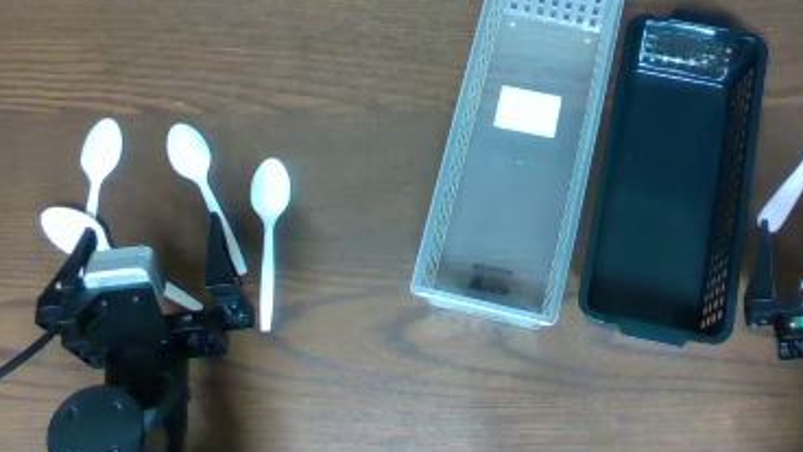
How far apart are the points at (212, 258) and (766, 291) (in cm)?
40.0
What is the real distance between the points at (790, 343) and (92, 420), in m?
0.474
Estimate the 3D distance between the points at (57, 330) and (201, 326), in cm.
11.9
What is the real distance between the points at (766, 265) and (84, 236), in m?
0.506
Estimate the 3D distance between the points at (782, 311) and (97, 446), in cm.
46.3
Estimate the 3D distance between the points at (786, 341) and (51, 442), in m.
0.491
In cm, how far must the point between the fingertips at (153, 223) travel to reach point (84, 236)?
5.1
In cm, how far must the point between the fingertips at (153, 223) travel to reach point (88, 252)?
5.2
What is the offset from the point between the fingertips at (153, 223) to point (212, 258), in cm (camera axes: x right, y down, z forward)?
5.4, 2.3, -4.0
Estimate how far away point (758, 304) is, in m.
0.713
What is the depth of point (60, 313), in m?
0.693
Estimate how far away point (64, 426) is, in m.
0.589
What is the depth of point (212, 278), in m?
0.704
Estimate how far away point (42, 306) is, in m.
0.693
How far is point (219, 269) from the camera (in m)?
0.710
